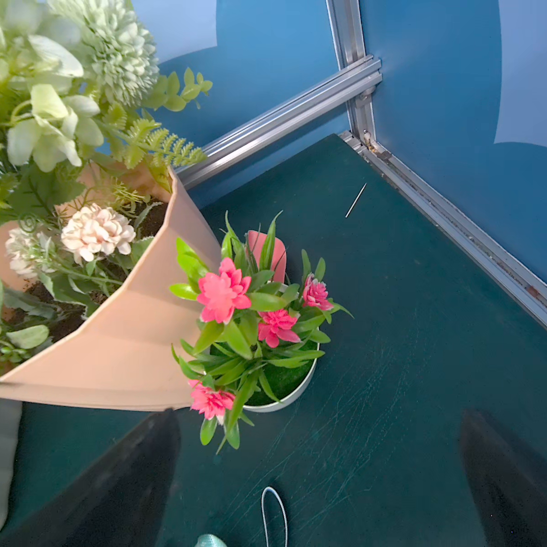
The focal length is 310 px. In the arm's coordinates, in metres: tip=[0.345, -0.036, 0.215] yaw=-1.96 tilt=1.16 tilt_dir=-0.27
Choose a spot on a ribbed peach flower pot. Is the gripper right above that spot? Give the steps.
Ribbed peach flower pot: pixel (109, 367)
Where the gripper would land: (381, 493)
Offset right in the picture ≈ -0.165 m
Offset up in the picture ≈ 0.059 m
Picture right, in the arm's axes = (cos(yaw), sin(yaw)) = (cos(-1.96), sin(-1.96)) = (-0.379, -0.925)
Picture up, in the arm's axes = (-sin(yaw), cos(yaw)) = (0.925, -0.379)
Move = offset right × picture right + offset up × picture up = -0.165 × (-0.379, -0.925) + 0.059 × (0.925, -0.379) = (0.117, 0.130) m
Target = tip + move = (0.345, -0.036) + (0.117, 0.130) = (0.462, 0.094) m
Length of the move = √(0.117² + 0.130²) = 0.175 m
Lined up (within 0.02 m)? 0.175 ≥ 0.02, so no
